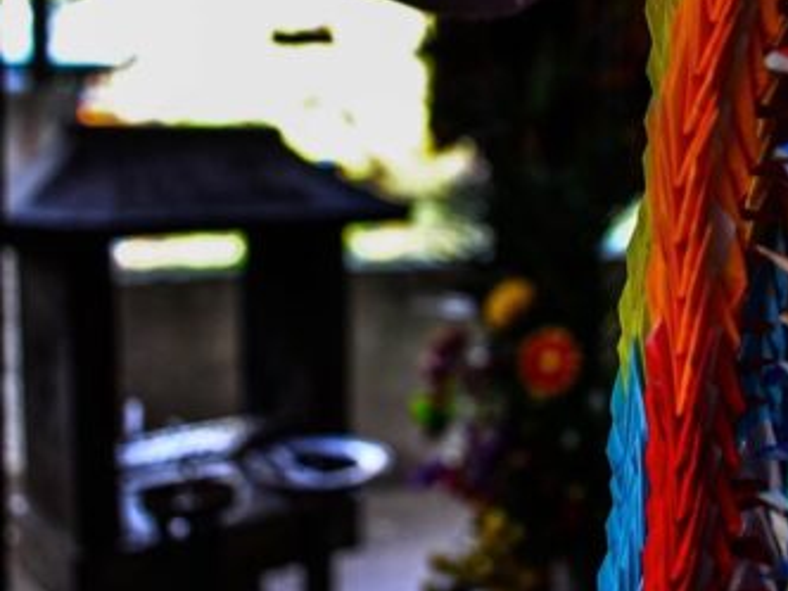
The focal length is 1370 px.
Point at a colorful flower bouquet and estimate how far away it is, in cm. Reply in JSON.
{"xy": [513, 426], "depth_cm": 174.2}
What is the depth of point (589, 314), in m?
1.74
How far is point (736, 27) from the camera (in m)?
0.73
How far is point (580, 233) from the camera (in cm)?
174.8
